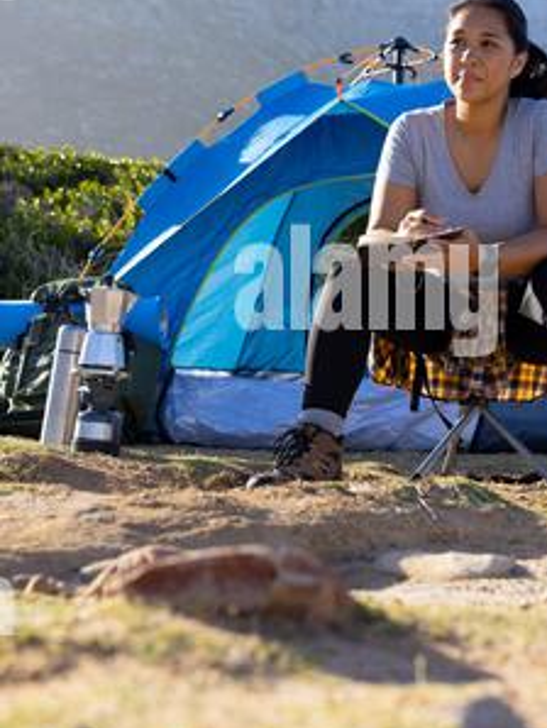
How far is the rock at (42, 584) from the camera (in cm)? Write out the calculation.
Edge pixels: (12, 584), (70, 587)
Physical span ≈ 8.7 cm
Span in pixels = √((70 - 12)² + (587 - 584)²) = 58 px
Focal length ≈ 1360 px
Distance from the camera = focal length · physical span / span in pixels = 1360 · 8.7 / 58 = 204.0 cm
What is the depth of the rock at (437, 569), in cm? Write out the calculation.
Edge pixels: (377, 568), (516, 564)
Physical span ≈ 25.2 cm
Span in pixels = √((516 - 377)² + (568 - 564)²) = 139 px
Distance from the camera = focal length · physical span / span in pixels = 1360 · 25.2 / 139 = 246.6 cm
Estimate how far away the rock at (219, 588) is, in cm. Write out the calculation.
Edge pixels: (83, 571), (347, 591)
Physical span ≈ 34.5 cm
Span in pixels = √((347 - 83)² + (591 - 571)²) = 265 px
Distance from the camera = focal length · physical span / span in pixels = 1360 · 34.5 / 265 = 177.1 cm
